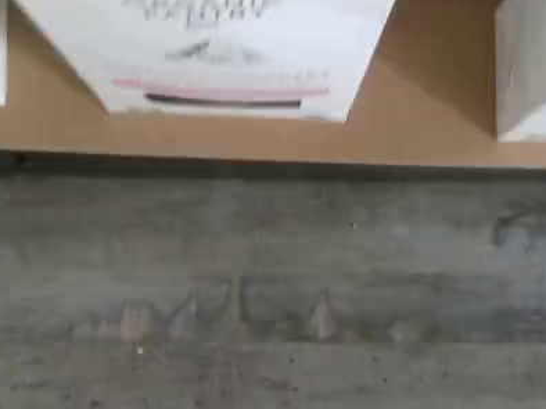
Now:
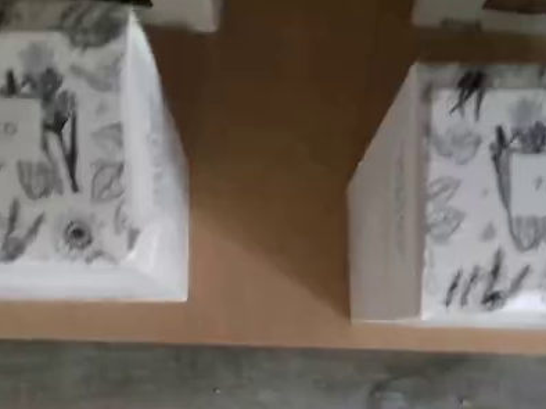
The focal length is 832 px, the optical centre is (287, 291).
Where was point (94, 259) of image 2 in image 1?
out of view
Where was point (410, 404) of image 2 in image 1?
[533, 238]
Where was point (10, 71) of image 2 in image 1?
out of view
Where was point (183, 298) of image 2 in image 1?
[343, 119]
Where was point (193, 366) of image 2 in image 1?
[331, 203]
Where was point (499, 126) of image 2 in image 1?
out of view
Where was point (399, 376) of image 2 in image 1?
[522, 213]
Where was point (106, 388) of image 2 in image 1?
[252, 223]
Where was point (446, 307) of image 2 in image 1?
out of view
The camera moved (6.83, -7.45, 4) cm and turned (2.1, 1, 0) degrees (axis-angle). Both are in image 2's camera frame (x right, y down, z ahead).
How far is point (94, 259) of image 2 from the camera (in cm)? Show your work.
Same point in image 1: out of view, so can't triangulate
Depth by eye ≈ 20.3 cm
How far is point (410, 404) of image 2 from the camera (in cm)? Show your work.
Same point in image 1: (533, 238)
Lens distortion: small
Without the rotation = (533, 238) rotated by (-2.1, -1, 0) degrees = (517, 269)
Shift in y = 269 - 404 = -135 px
Pixels from centre = 269 - 291 = -22 px
Depth = (focal length × move down - pixels from centre × move ahead) / shift = (832 × (-7.45) - (-22) × 4) / (-135) = (-6198.4 - (-88)) / (-135) = -6110.4 / (-135) = 45.3 cm
